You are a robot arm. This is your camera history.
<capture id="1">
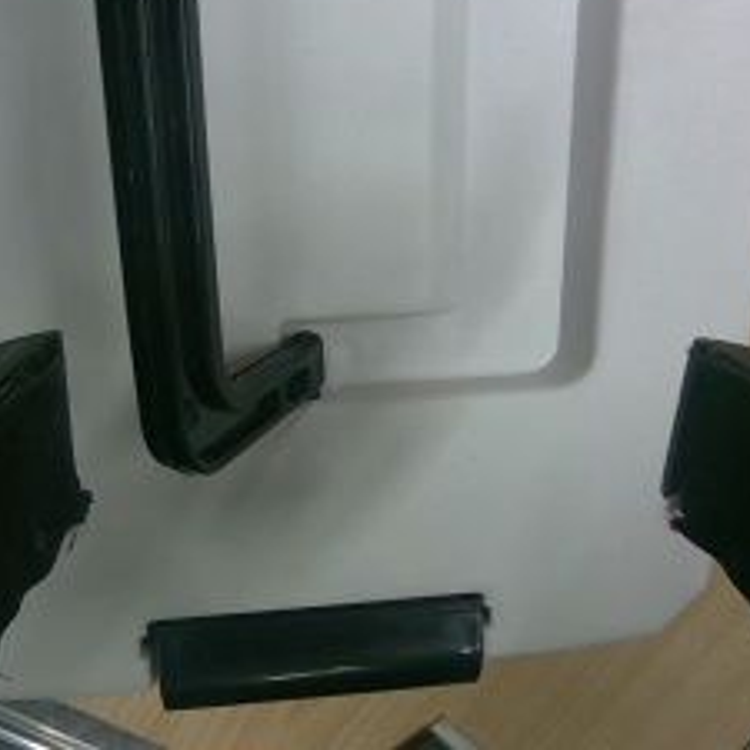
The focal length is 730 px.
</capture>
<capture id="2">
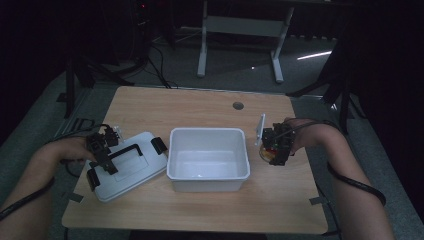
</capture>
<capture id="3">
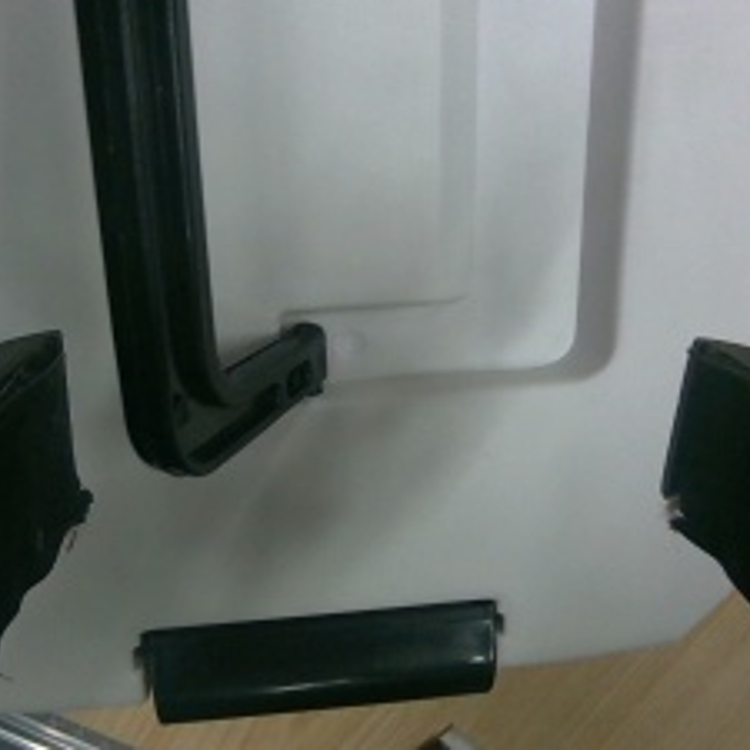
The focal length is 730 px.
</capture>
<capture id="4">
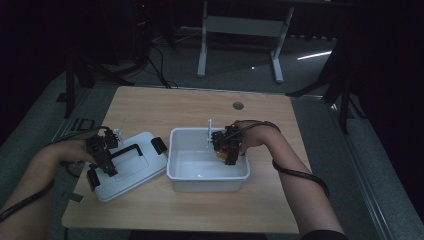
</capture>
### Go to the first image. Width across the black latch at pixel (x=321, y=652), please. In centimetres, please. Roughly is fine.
2 centimetres

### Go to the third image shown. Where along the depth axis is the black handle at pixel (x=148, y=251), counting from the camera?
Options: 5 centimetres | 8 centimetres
8 centimetres

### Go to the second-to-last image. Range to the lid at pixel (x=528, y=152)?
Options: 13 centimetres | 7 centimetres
13 centimetres

